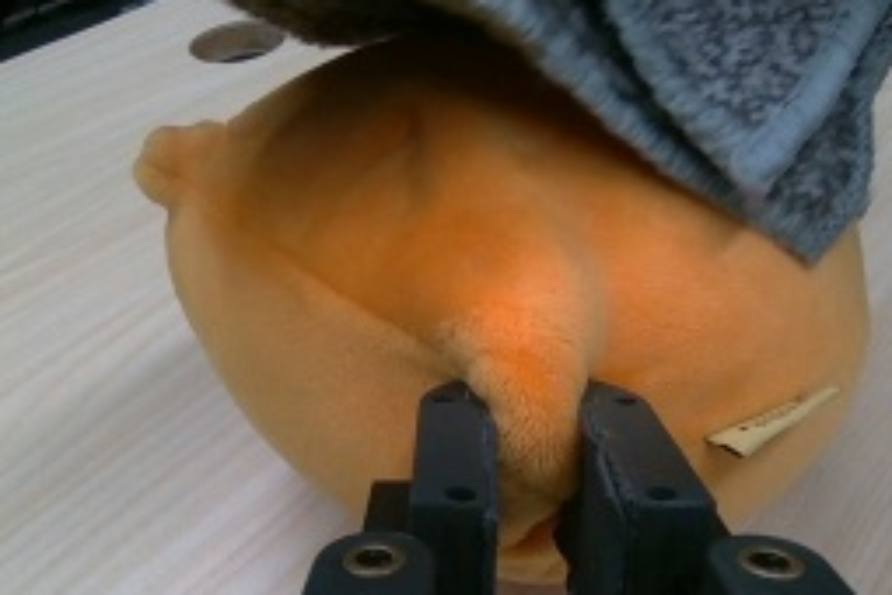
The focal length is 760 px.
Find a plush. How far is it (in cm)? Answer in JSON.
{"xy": [428, 236], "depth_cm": 12.5}
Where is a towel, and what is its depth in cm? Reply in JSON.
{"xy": [725, 75], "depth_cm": 11.6}
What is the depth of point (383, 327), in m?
0.108
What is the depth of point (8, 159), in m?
0.331
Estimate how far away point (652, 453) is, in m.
0.085
